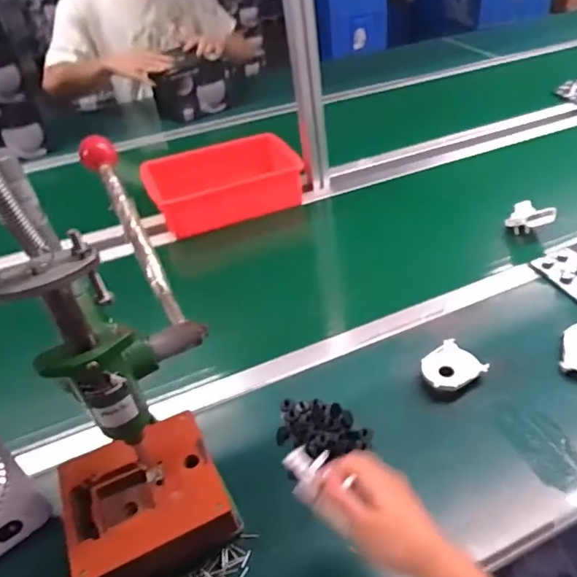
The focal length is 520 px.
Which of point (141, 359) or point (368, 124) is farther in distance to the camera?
point (368, 124)

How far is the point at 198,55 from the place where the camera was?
152.2cm

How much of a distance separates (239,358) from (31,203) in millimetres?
850

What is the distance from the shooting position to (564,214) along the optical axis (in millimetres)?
1294

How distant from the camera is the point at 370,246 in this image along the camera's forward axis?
130.9cm

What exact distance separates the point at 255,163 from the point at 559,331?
839 mm

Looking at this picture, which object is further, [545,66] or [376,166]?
[545,66]

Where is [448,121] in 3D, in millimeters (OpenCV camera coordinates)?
(560, -576, 1798)

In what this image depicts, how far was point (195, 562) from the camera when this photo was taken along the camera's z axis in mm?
531

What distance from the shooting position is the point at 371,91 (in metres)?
1.592

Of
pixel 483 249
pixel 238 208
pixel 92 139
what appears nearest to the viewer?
pixel 92 139

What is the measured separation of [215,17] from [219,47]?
1.035 feet

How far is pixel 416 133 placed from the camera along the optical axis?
1755 millimetres

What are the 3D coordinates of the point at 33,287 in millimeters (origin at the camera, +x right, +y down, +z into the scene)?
(-173, 1, 388)

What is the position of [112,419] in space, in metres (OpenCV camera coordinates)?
(-0.148, 0.113, 0.461)

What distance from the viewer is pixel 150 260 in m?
0.544

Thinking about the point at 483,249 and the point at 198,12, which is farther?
the point at 198,12

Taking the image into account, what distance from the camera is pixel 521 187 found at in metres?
1.295

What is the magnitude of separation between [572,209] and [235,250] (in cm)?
86.8

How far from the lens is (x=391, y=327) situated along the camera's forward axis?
2.569ft

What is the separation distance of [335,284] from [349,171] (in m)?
0.294

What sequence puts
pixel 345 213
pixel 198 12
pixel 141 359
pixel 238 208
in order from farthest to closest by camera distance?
pixel 198 12
pixel 345 213
pixel 238 208
pixel 141 359

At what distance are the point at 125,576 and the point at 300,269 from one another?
2.771 feet
